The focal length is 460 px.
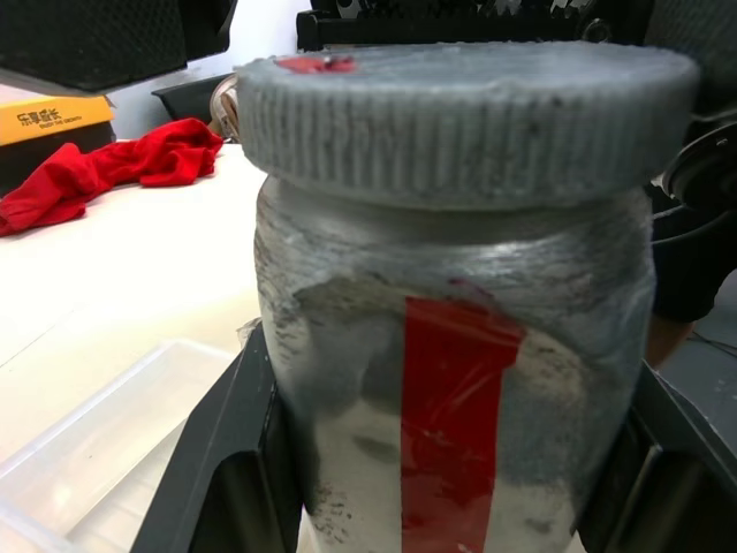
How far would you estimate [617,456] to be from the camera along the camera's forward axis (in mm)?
62

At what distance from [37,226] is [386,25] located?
0.570 metres

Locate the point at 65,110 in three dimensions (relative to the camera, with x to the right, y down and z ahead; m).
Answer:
(-0.457, -0.251, 0.665)

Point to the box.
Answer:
(92, 438)

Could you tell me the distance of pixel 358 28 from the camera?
3.41 inches

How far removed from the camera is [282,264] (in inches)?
2.25

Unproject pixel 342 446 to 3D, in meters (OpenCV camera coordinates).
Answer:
(-0.004, 0.023, 0.061)

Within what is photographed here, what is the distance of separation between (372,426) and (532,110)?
0.041 m

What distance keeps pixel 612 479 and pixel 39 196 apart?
2.016ft

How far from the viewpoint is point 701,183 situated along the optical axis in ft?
0.801

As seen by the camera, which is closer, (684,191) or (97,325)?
(684,191)

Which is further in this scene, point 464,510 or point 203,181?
point 203,181

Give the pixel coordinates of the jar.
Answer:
[461, 381]

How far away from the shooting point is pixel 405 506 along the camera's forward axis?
6.2 cm

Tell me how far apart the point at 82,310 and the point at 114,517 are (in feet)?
0.671

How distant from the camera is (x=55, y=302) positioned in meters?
0.366

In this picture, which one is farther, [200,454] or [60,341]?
[60,341]

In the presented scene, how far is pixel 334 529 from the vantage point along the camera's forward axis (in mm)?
71

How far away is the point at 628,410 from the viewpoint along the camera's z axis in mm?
62
